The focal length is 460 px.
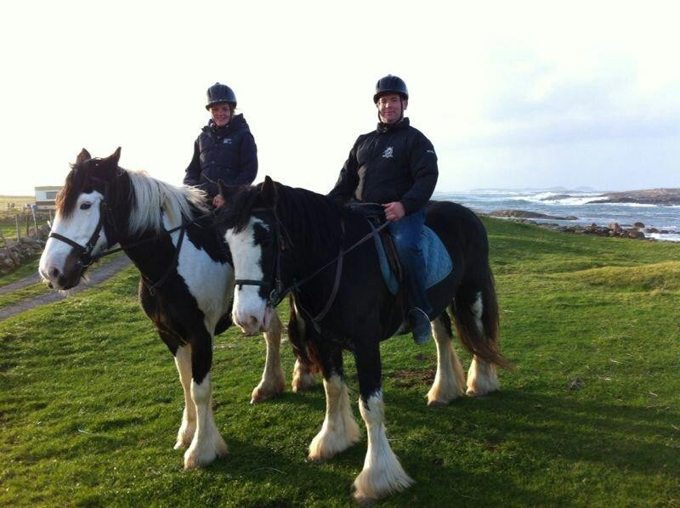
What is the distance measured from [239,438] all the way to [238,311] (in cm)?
239

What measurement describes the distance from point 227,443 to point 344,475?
1.38 metres

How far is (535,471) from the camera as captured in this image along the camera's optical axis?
3.78m

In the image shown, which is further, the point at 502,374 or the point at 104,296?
the point at 104,296

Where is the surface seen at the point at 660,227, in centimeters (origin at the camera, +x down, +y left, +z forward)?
(-221, -2637, 3753)

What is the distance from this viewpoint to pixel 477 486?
11.9 ft

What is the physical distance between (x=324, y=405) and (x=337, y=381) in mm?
1150

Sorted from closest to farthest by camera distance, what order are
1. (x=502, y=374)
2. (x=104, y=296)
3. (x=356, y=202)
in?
1. (x=356, y=202)
2. (x=502, y=374)
3. (x=104, y=296)

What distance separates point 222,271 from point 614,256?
1921 centimetres

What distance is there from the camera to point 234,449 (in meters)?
4.43

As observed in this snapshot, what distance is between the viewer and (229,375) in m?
6.54

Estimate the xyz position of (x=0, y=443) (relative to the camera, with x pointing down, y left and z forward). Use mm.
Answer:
(2055, 3673, 4926)

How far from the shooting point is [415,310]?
407 centimetres

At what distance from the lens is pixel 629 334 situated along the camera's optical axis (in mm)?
7090

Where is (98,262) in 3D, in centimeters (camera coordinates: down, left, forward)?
(7, 210, 395)

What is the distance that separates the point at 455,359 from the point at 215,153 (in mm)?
3625

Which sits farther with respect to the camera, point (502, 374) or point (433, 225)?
point (502, 374)

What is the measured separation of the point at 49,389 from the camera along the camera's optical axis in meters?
6.51

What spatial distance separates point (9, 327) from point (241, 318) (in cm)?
902

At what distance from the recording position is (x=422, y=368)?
6.30 meters

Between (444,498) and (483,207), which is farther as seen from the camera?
(483,207)

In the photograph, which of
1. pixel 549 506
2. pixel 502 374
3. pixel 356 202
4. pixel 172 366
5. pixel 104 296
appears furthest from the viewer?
pixel 104 296

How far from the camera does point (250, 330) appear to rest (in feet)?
9.33
